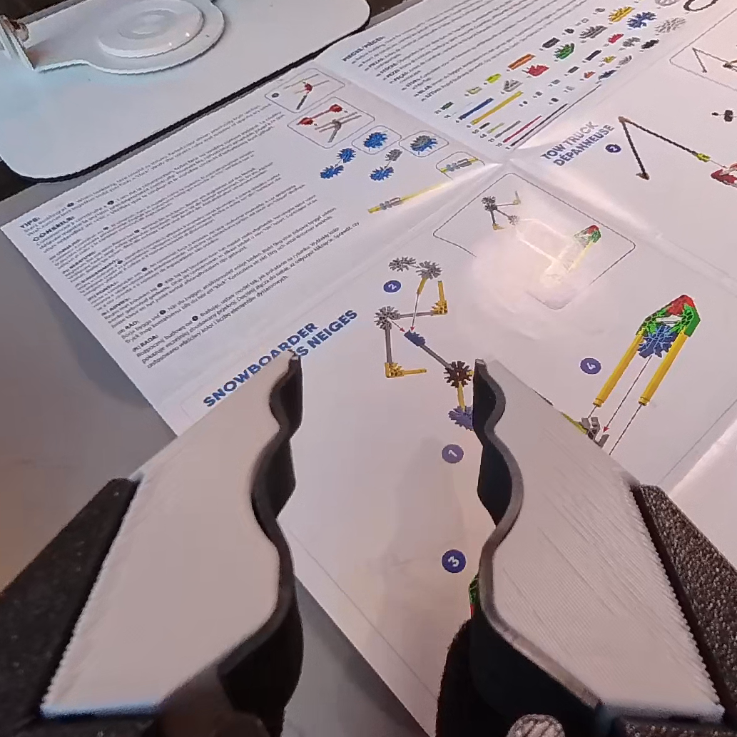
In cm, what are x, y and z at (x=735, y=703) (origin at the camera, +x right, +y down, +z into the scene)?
(4.0, 3.7, 5.8)

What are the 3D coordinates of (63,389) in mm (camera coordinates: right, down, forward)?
(-113, 10, 220)

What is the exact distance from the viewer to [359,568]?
166mm

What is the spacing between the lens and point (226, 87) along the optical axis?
0.331 metres

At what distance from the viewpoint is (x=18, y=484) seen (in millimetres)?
197

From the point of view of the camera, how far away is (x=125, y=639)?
6.8 cm

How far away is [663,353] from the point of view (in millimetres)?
200

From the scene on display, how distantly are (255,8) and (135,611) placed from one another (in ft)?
1.319

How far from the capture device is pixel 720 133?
26.8cm

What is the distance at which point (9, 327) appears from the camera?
242 millimetres

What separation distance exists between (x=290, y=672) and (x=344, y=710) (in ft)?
0.291

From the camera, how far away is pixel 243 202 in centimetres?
27.4

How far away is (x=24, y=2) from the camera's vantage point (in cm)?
216.0

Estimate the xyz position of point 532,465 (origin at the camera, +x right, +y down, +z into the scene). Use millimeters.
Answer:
(28, 17, 96)
